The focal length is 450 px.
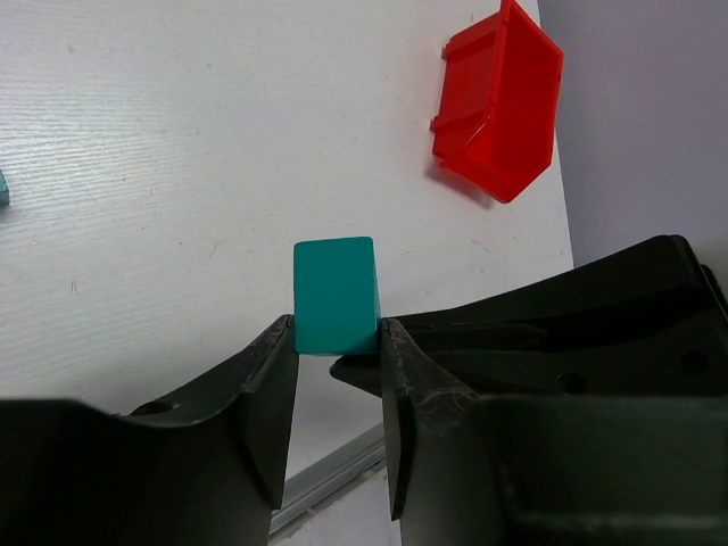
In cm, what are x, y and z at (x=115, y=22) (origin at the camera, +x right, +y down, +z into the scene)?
(-16.2, -17.2, 29.7)

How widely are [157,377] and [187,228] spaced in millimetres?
109

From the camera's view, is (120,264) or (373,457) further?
(373,457)

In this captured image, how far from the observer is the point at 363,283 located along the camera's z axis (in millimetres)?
139

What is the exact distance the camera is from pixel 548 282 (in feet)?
0.53

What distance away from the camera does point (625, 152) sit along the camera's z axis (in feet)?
2.16

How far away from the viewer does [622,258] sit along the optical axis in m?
0.15

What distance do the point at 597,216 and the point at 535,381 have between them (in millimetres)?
665

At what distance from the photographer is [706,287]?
0.469 feet

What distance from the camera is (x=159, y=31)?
31.4 centimetres

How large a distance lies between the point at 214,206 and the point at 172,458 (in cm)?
31.2

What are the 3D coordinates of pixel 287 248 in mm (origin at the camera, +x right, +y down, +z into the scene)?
(-58, -24, 381)

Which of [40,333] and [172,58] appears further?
[172,58]

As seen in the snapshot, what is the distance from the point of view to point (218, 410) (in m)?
0.07

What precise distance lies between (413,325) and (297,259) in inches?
2.07

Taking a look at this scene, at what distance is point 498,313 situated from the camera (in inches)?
6.38

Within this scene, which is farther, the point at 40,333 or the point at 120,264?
the point at 120,264
